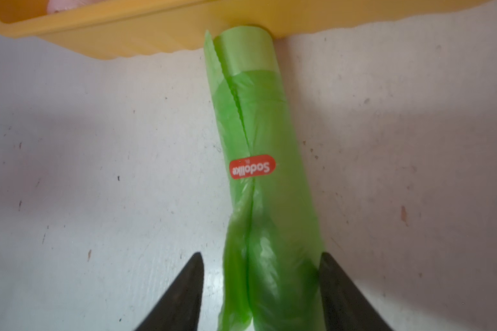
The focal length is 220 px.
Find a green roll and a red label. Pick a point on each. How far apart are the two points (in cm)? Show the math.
Green roll: pixel (273, 243), depth ≈ 10.1 cm
Red label: pixel (258, 165), depth ≈ 10.9 cm
Offset in the image plane ≈ 3.4 cm
Depth offset = 10.9 - 10.1 = 0.8 cm
Distance = sqrt(offset in the image plane^2 + depth offset^2) = sqrt(3.4^2 + 0.8^2) = 3.5 cm
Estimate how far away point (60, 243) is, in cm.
20.9
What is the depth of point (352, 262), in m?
0.123
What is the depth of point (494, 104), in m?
0.110
